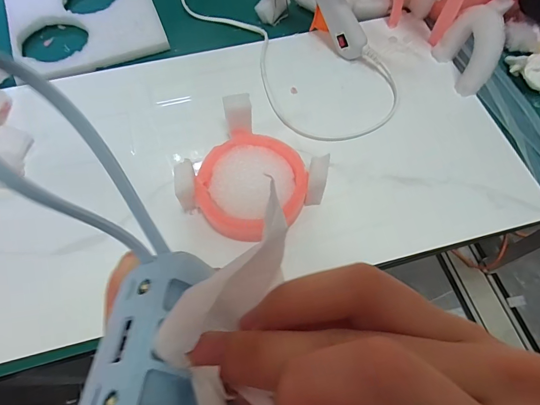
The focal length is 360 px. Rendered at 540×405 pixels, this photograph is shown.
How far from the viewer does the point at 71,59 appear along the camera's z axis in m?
0.409

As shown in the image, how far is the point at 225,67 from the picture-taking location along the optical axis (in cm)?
41.4

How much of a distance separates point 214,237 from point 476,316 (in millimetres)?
984

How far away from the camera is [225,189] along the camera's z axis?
1.039 feet

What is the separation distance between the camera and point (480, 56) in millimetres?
378

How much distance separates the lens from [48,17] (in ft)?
1.432

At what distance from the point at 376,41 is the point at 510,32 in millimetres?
154

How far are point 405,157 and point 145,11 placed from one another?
36.2 cm

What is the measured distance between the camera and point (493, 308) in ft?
3.413

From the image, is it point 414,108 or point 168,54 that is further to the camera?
point 168,54

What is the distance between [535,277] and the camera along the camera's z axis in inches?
42.09

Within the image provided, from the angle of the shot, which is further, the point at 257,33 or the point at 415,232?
the point at 257,33

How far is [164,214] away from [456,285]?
1.007 meters

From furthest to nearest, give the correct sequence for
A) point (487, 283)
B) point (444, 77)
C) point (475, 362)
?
point (487, 283) > point (444, 77) > point (475, 362)

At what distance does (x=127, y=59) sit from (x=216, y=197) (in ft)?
0.792

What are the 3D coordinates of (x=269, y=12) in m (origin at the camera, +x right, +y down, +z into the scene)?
(-0.001, -0.239, 0.447)

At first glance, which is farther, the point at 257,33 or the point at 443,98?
the point at 257,33

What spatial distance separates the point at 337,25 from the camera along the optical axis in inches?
15.63

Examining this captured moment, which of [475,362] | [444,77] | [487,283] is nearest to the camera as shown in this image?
[475,362]

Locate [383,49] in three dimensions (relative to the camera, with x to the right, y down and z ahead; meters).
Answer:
(0.135, -0.183, 0.429)

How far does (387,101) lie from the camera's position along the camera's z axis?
15.33 inches

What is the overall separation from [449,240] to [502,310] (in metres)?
0.890

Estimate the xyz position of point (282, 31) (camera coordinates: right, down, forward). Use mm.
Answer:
(16, -220, 457)
